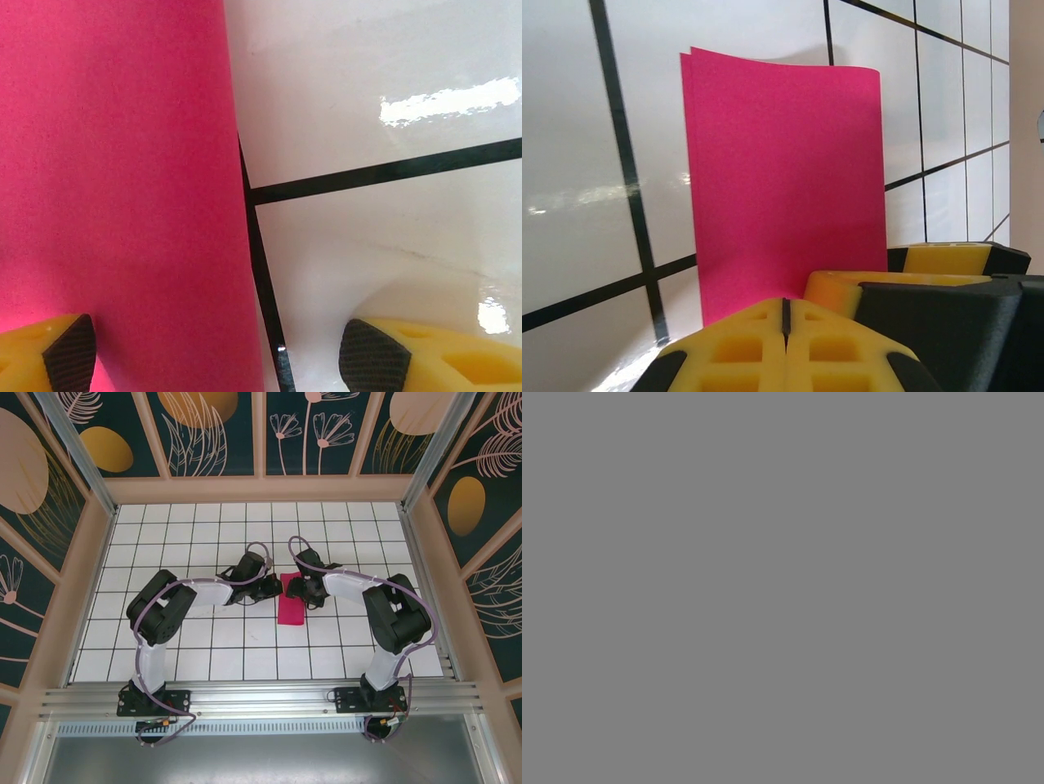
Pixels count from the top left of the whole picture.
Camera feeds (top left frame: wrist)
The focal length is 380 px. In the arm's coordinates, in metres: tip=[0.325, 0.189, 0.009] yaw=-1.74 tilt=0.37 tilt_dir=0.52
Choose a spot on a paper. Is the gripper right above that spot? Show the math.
Paper: at (90, 148)
Going straight down, the gripper lands at: (225, 327)
Offset right in the image ≈ -0.033 m
Offset up in the image ≈ 0.044 m
Image right, in the arm's axes = (cos(yaw), sin(yaw)) = (cos(-1.74), sin(-1.74)) = (-0.168, -0.986)
Image up, in the arm's axes = (-sin(yaw), cos(yaw)) = (0.986, -0.168)
Move = offset right × image right + offset up × image up = -0.033 × (-0.168, -0.986) + 0.044 × (0.986, -0.168) = (0.049, 0.025) m
Goal = tip + move = (0.325, 0.189) + (0.049, 0.025) = (0.374, 0.214) m
Length of the move = √(0.049² + 0.025²) = 0.055 m
Lined up (within 0.02 m)? 0.055 ≥ 0.02, so no
